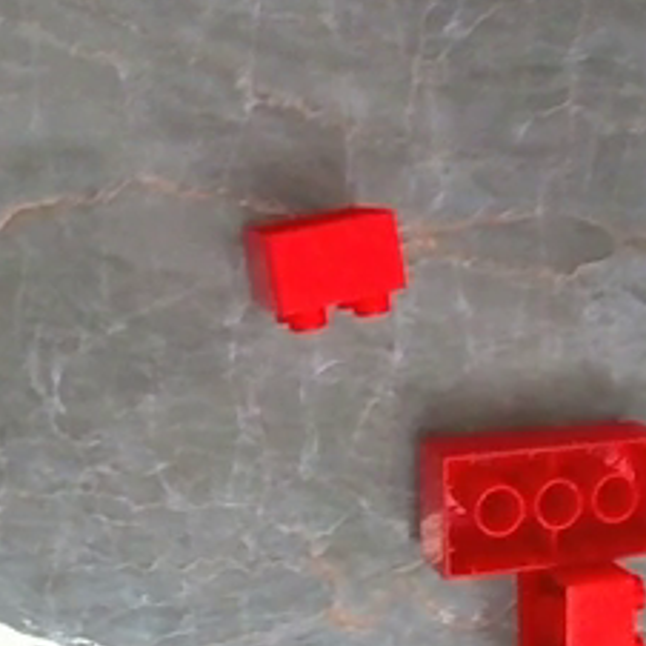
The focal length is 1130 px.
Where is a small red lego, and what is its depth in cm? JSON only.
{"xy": [330, 261], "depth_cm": 26.0}
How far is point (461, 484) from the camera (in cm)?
28.8
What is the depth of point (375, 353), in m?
0.296
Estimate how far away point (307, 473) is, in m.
0.292
